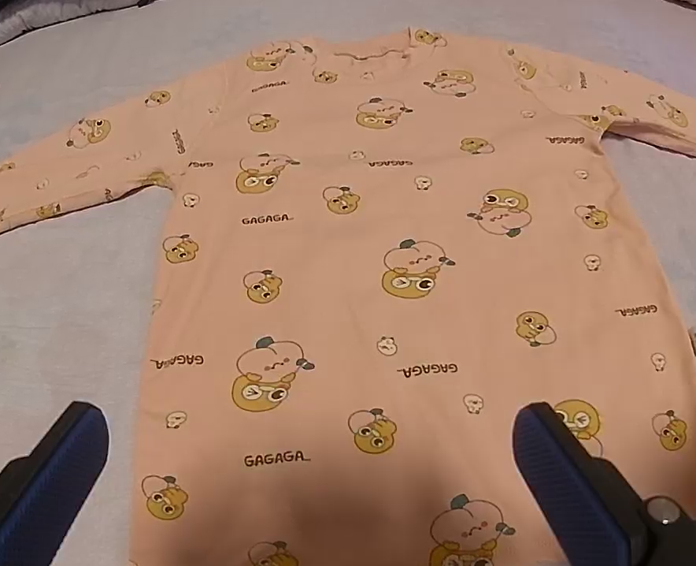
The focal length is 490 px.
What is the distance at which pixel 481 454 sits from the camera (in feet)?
0.73

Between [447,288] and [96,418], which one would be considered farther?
[447,288]

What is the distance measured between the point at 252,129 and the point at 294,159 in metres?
0.05

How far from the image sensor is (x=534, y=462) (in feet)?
0.32

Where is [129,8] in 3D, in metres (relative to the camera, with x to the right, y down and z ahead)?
(-0.289, -0.371, 0.529)

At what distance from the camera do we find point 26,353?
0.26 meters

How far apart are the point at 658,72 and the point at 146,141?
20.03 inches

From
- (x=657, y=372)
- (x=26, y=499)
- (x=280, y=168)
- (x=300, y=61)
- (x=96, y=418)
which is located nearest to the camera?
(x=26, y=499)

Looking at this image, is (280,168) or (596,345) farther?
(280,168)

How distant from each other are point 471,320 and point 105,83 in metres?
0.42

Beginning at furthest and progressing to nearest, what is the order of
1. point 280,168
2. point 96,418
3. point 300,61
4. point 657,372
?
point 300,61, point 280,168, point 657,372, point 96,418

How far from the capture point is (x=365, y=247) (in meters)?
0.29

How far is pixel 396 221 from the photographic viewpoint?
298 mm

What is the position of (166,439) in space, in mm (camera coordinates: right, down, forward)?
(-94, 82, 231)

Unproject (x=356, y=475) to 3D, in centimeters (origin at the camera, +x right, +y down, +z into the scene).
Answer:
(0.5, 9.2, 21.9)

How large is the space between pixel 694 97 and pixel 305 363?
1.525ft

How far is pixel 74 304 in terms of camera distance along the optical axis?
282 mm

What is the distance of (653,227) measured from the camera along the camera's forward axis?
298mm

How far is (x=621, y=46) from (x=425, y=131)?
293mm

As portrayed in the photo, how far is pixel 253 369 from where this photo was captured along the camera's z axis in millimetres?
254

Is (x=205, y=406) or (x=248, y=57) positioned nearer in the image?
(x=205, y=406)

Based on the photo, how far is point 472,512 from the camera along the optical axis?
205 mm

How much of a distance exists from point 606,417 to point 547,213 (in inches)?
5.49
